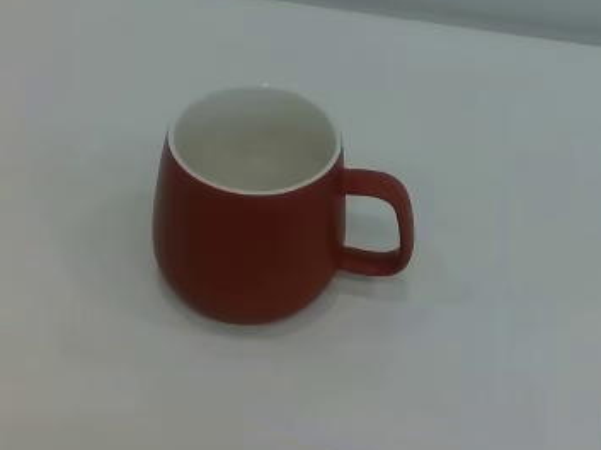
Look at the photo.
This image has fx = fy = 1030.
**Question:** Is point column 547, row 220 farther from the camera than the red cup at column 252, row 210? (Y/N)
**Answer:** Y

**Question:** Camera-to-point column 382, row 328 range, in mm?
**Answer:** The depth is 496 mm.

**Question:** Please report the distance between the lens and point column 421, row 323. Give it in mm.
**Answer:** Close to 500 mm.

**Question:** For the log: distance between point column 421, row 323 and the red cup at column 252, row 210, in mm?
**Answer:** roughly 108 mm

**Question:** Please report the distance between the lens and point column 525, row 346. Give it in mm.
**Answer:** It's 495 mm away.

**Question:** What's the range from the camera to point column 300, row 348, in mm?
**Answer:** I'd say 485 mm.

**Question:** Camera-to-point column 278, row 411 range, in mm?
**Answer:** Somewhere near 460 mm.

